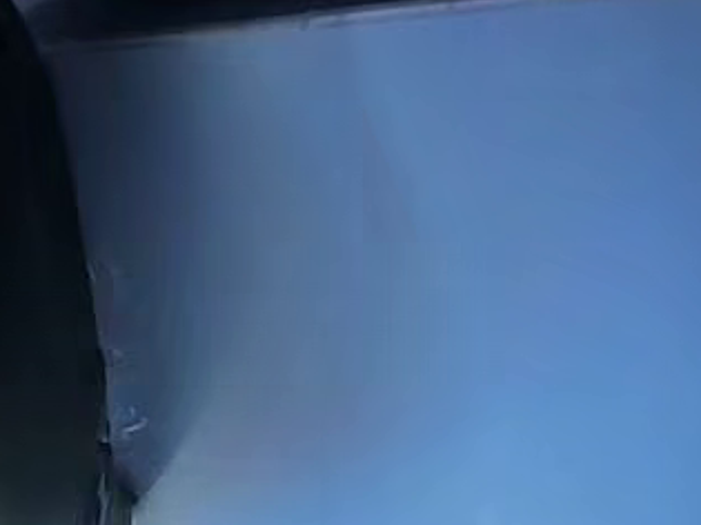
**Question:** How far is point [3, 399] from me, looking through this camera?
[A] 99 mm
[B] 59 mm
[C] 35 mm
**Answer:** [B] 59 mm

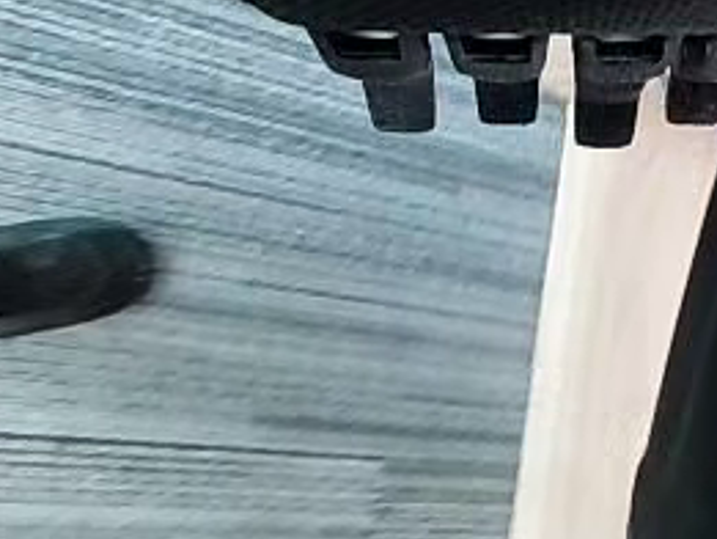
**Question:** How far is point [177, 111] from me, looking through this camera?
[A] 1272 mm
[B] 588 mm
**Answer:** [B] 588 mm

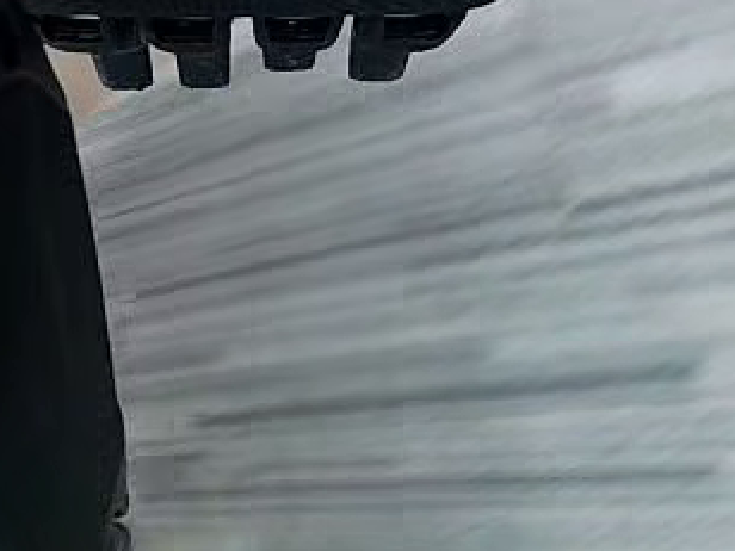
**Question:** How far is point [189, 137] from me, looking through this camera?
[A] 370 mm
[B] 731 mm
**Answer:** [B] 731 mm

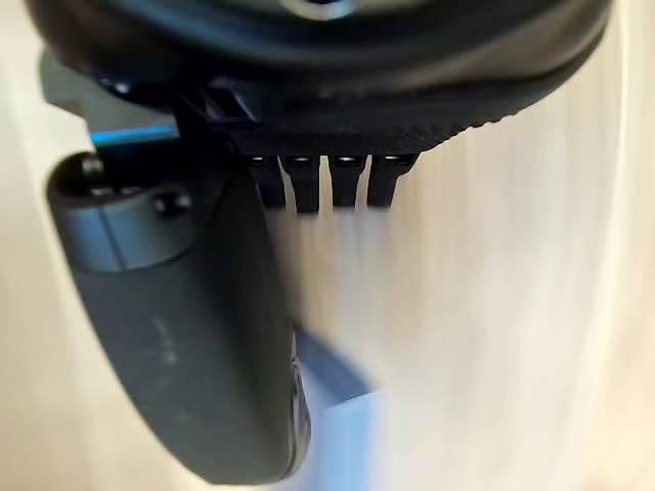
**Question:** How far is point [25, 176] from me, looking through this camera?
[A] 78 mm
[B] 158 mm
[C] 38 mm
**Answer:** [B] 158 mm

